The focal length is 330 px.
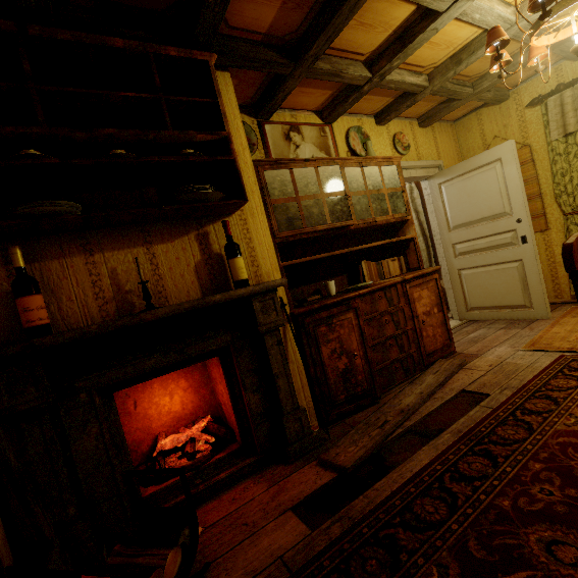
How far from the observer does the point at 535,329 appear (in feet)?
11.6

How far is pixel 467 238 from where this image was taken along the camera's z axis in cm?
427

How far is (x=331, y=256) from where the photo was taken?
3207 mm

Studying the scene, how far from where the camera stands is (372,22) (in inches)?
96.8

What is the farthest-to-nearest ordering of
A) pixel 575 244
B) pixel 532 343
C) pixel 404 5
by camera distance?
pixel 532 343 → pixel 404 5 → pixel 575 244

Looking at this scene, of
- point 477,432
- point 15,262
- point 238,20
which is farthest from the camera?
point 238,20

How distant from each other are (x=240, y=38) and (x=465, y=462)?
10.0 ft

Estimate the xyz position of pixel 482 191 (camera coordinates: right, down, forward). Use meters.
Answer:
(2.40, -1.21, 3.98)

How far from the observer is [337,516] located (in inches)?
63.7

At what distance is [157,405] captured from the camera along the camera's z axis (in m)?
2.48

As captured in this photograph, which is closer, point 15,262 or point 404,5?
point 15,262

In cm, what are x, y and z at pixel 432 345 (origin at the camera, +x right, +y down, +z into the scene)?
(148, 58, 330)

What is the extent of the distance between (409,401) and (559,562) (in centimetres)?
143

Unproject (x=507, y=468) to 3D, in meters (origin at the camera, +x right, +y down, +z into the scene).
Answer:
(1.11, 0.91, 1.62)

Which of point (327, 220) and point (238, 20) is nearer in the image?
point (238, 20)

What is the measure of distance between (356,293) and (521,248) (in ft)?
7.86

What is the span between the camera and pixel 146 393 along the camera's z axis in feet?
8.03

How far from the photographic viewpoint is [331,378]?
2619mm

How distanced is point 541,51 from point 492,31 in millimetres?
652

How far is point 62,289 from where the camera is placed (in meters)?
1.85

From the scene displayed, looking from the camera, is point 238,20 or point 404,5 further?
point 404,5

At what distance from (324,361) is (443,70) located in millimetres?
3095

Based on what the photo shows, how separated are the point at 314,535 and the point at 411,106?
13.7ft
